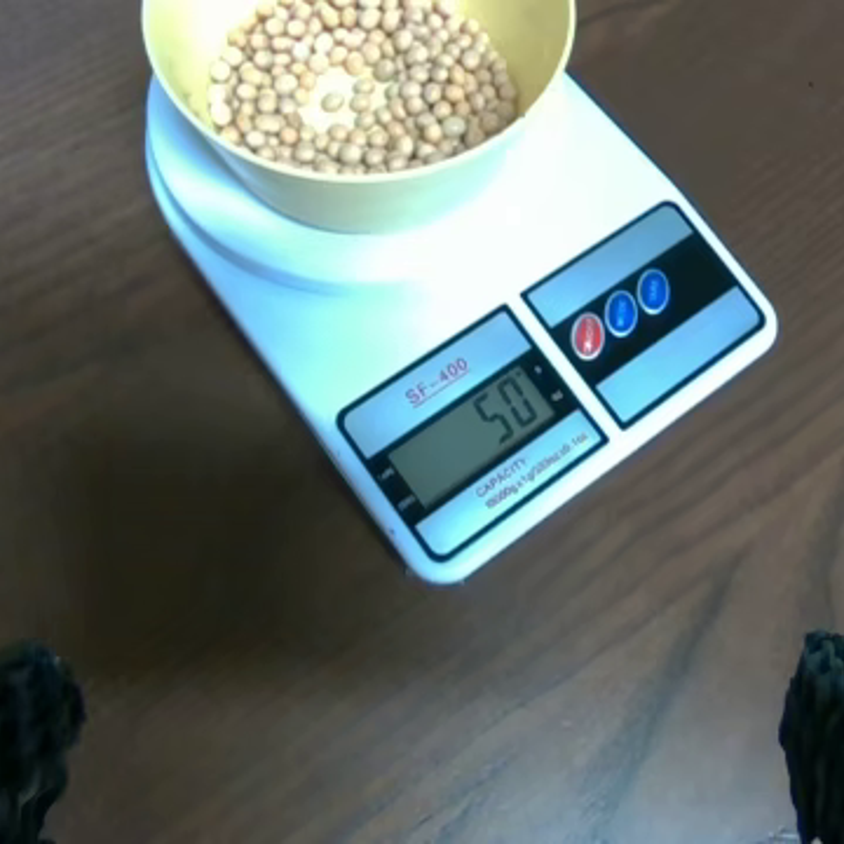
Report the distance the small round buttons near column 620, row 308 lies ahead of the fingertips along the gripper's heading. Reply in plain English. Depth-wise, along the approach, the small round buttons near column 620, row 308 lies in front of the fingers by 17.3 cm.
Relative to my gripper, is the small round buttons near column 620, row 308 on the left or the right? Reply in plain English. To center on the small round buttons near column 620, row 308, the arm must translate right.
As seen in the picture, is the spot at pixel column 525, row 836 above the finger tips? No.
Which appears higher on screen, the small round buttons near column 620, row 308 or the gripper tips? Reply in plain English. The small round buttons near column 620, row 308 is higher in the picture.
